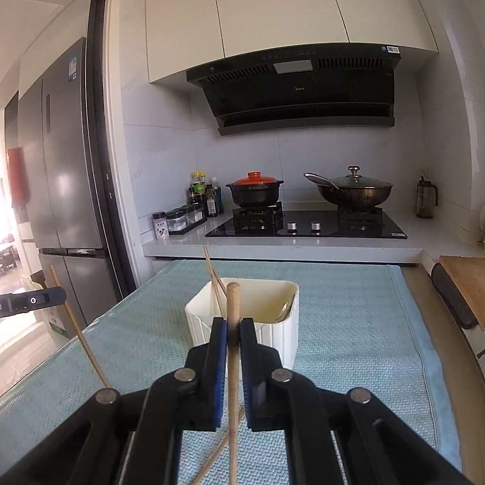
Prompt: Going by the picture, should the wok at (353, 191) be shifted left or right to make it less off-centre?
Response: Left

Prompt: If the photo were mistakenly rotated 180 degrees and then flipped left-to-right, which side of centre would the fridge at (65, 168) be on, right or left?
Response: Left

